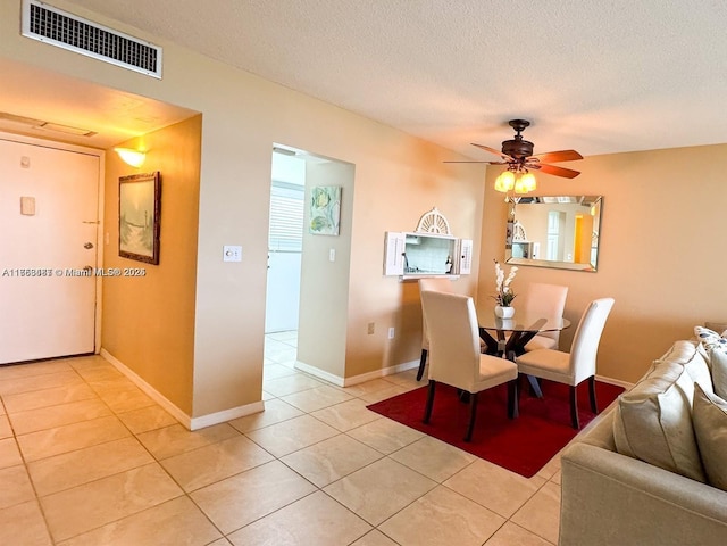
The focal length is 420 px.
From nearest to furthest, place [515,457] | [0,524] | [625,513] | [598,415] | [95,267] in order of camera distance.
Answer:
1. [625,513]
2. [0,524]
3. [515,457]
4. [598,415]
5. [95,267]

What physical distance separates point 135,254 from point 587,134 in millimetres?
3981

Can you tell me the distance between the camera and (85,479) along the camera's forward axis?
2.20 m

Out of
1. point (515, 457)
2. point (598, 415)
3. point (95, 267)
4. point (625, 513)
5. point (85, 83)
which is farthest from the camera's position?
point (95, 267)

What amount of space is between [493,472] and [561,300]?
2.29 m

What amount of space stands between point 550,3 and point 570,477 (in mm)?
1896

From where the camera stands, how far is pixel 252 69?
279cm

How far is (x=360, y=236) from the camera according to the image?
12.3 feet

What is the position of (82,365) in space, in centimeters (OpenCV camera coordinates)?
(-264, 87, 397)

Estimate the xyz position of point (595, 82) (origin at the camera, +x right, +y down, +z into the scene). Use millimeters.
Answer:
(1438, -1178, 2615)

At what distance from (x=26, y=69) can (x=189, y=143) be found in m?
0.88

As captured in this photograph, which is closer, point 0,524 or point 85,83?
point 0,524

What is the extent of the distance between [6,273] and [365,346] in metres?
3.24

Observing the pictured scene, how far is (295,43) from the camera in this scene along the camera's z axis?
2.38m

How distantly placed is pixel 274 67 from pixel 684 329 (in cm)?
415

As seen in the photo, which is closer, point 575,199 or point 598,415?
point 598,415

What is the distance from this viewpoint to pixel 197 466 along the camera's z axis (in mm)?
2359

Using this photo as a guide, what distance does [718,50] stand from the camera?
6.99ft

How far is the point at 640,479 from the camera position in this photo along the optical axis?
122 centimetres

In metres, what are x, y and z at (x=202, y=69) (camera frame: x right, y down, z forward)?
(-1.00, -1.26, 2.62)

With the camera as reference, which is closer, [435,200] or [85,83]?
[85,83]

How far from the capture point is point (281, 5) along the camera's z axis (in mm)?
1995

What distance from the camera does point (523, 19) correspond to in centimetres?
199
